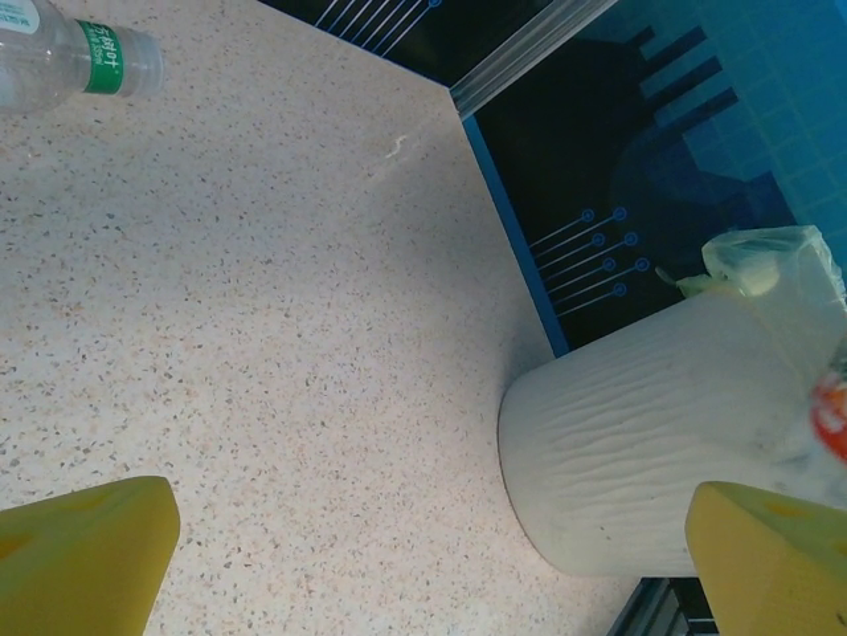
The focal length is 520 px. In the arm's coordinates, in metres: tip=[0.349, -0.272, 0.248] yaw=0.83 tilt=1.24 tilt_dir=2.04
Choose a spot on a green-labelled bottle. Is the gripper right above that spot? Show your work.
Green-labelled bottle: pixel (66, 60)
Where the gripper would land: (51, 601)
Gap right in the picture ~ -0.104 m (measured parallel to the ground, though from here the point appears right of the landing spot)
Gap up in the picture ~ 0.252 m
Picture right, in the arm's axes = (cos(yaw), sin(yaw)) = (cos(0.83), sin(0.83)) = (0.675, 0.738)
Picture up, in the arm's axes = (-sin(yaw), cos(yaw)) = (-0.738, 0.675)
Move = gap right * picture right + gap up * picture up = -0.104 * (0.675, 0.738) + 0.252 * (-0.738, 0.675) = (-0.256, 0.093) m
Goal = tip + move = (0.349, -0.272) + (-0.256, 0.093) = (0.093, -0.179) m
Length of the move = sqrt((-0.256)**2 + 0.093**2) = 0.272 m
Lined up (within 0.02 m)? 0.272 >= 0.02, so no
